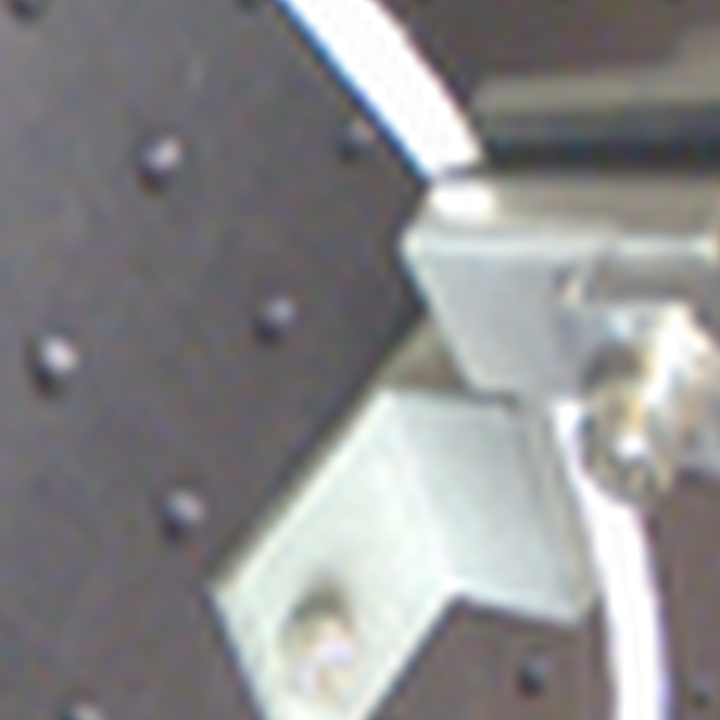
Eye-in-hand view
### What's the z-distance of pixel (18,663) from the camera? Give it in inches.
Pixel (18,663) sits about 6.1 inches away.

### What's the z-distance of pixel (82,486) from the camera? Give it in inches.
Pixel (82,486) sits about 6.3 inches away.

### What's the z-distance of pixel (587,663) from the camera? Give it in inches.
Pixel (587,663) sits about 9.2 inches away.

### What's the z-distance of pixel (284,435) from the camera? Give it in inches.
Pixel (284,435) sits about 7.2 inches away.

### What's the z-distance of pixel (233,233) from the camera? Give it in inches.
Pixel (233,233) sits about 6.9 inches away.

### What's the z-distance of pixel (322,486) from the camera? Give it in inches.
Pixel (322,486) sits about 7.2 inches away.

